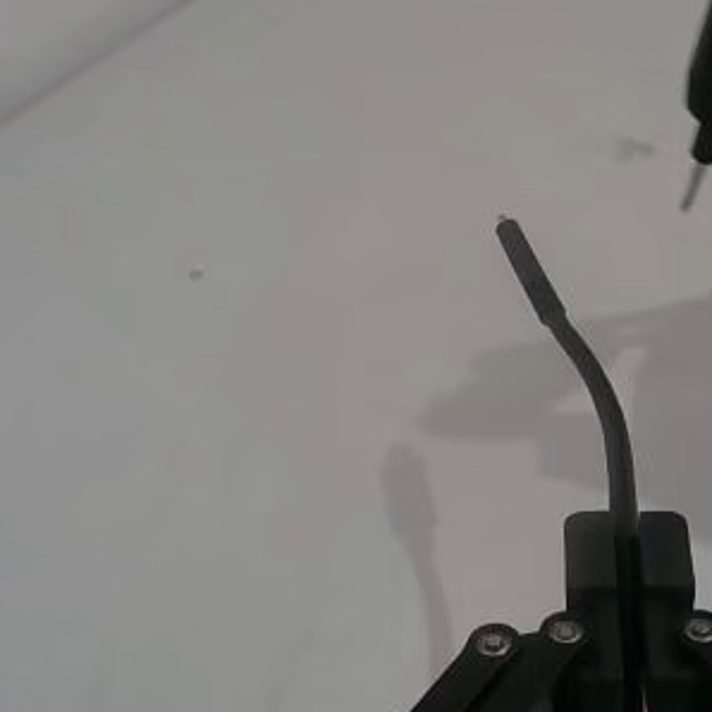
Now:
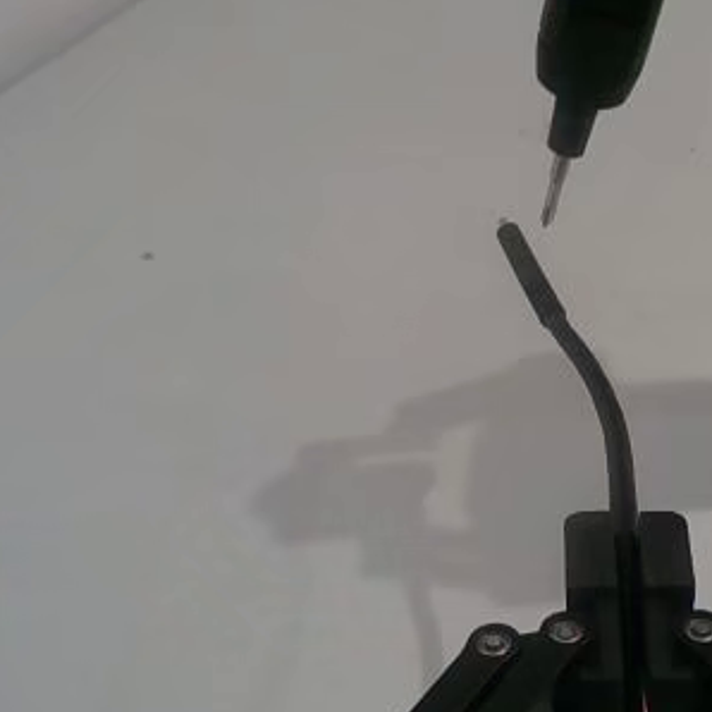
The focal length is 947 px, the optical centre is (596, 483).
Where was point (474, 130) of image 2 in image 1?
[538, 144]
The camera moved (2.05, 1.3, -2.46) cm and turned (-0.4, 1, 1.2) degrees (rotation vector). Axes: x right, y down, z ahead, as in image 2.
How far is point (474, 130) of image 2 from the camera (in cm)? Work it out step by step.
Match in image 1: (538, 144)
Lens distortion: small
With the camera's turn undone = (538, 144) rotated by (0.4, -1, -1.2) degrees = (514, 138)
Parallax in x = 514 - 474 = 40 px
Pixels from centre = 514 - 596 = -82 px
Depth = (focal length · move right - pixels from centre · move ahead) / parallax = (947 · 2.05 - (-82) · (-2.46)) / 40 = (1941.35 - 201.72) / 40 = 1739.63 / 40 = 43.5 cm
